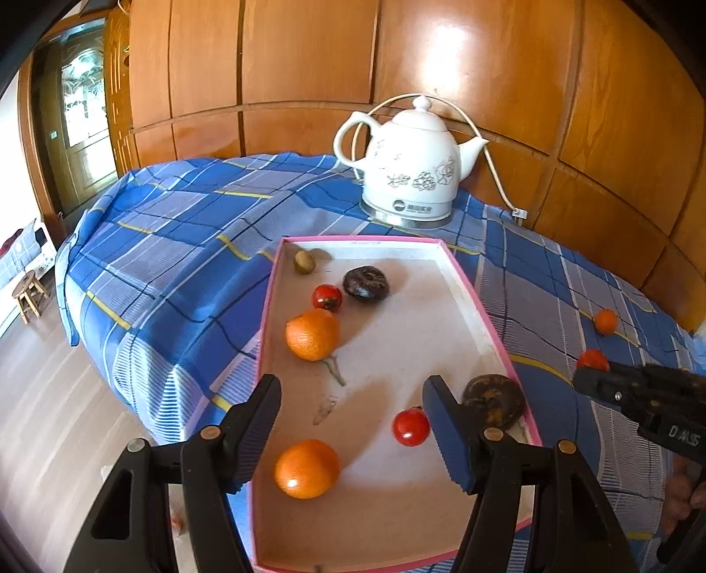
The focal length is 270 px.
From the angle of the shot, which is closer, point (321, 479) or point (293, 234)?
point (321, 479)

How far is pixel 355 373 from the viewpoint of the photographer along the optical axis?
0.680 ft

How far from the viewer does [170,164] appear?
559mm

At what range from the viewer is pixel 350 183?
0.469 m

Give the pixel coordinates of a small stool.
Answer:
(29,295)

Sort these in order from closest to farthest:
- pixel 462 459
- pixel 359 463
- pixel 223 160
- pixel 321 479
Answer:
pixel 462 459 < pixel 321 479 < pixel 359 463 < pixel 223 160

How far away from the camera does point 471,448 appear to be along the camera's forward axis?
0.068 meters

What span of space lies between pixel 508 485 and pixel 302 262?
0.853 ft

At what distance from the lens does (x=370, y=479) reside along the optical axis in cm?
15.0

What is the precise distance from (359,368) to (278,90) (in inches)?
26.29

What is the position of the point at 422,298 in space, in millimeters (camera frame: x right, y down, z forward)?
(73, -9, 272)

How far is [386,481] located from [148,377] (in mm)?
206

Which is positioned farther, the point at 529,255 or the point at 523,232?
the point at 523,232

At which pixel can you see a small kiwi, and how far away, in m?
(305,262), 0.275 m

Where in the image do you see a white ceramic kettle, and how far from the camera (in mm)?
[412, 169], 324 mm

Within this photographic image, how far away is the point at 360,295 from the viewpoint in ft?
0.808

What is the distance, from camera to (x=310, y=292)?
0.268 metres

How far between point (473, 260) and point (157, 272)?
41.4cm

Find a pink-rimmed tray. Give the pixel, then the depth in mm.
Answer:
[476,307], 233 mm

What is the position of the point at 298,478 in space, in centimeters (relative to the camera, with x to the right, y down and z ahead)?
(-2.8, 9.2, 12.4)

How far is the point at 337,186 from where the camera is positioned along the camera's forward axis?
45.2 centimetres
